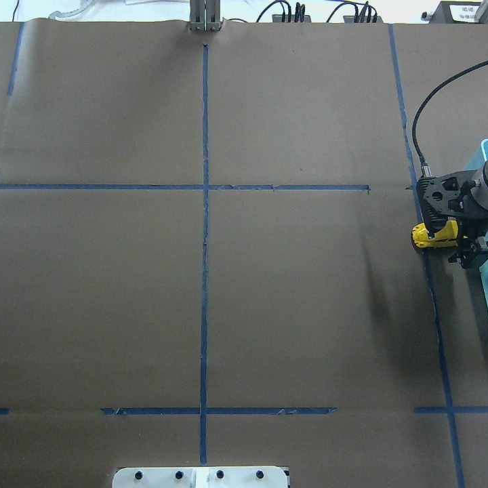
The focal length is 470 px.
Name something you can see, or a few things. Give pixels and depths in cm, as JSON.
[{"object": "aluminium frame post", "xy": [205, 15], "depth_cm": 99.2}]
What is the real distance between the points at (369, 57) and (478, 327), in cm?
59.1
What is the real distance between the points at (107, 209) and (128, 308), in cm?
19.6
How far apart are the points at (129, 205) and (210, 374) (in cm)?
34.3
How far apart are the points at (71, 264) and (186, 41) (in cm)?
54.1
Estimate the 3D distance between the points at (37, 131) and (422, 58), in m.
0.82
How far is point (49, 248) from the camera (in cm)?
85.4
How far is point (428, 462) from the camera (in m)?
0.73
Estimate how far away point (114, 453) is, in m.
0.73
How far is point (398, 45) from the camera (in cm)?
102.5
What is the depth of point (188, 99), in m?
0.97
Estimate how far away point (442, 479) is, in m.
0.73
